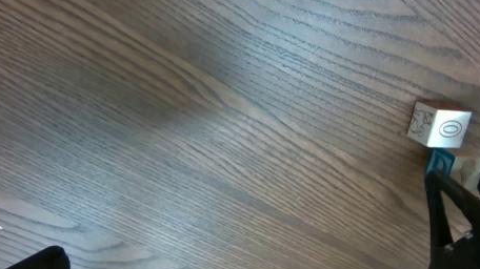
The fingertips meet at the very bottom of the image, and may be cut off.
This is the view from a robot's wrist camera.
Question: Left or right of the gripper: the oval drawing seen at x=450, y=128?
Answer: right

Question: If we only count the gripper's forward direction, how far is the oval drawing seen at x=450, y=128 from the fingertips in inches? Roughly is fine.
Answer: 7in

